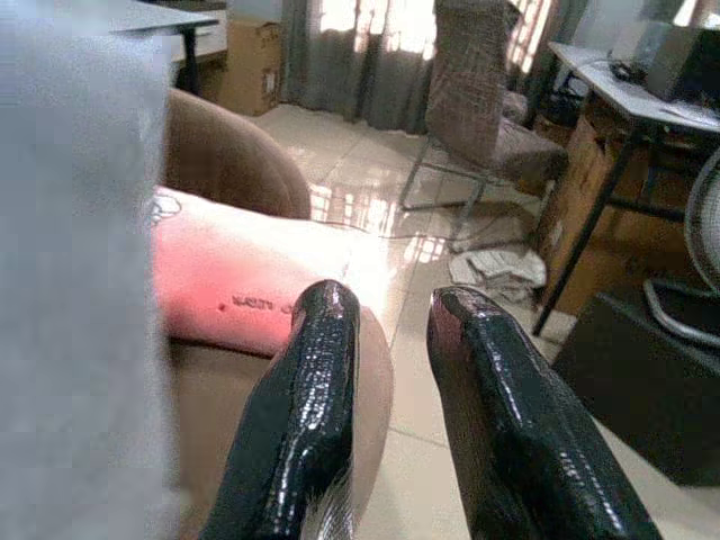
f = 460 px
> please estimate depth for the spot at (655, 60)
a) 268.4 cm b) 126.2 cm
b)
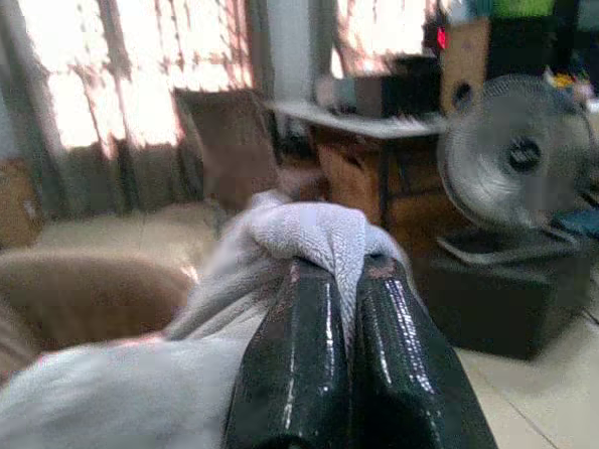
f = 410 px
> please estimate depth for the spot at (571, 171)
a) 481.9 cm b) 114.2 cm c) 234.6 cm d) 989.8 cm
b)
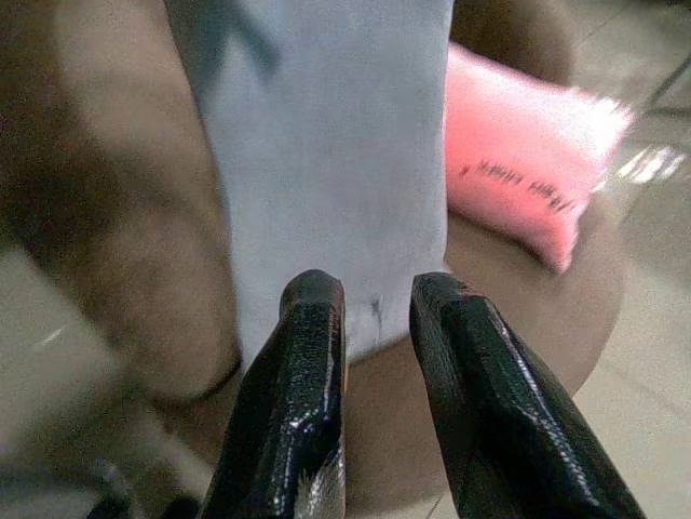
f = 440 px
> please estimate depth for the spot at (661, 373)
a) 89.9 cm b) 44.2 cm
a)
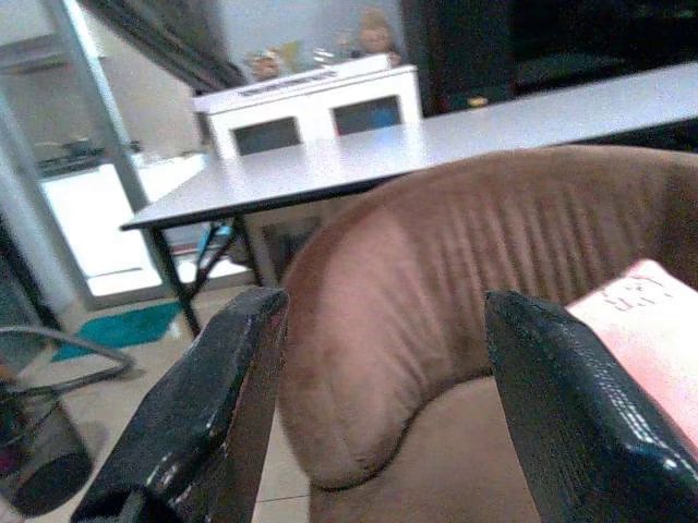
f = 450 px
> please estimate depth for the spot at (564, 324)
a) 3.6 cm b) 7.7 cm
b)
